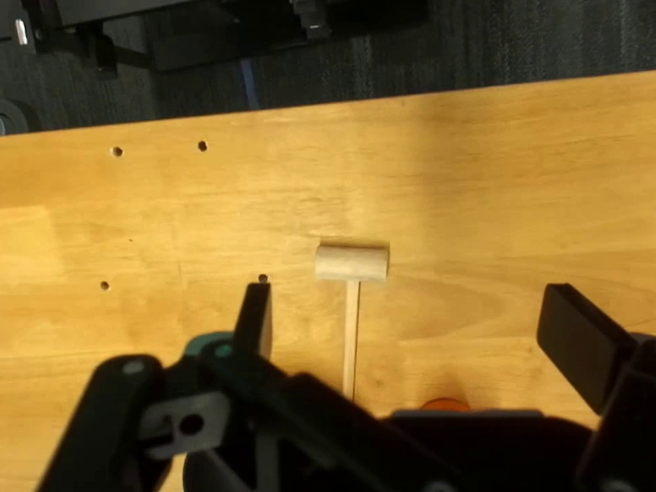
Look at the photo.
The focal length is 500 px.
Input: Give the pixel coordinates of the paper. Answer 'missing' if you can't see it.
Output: missing
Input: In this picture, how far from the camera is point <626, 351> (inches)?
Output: Approximately 4.9 inches.
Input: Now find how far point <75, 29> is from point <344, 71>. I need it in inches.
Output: Approximately 32.6 inches.
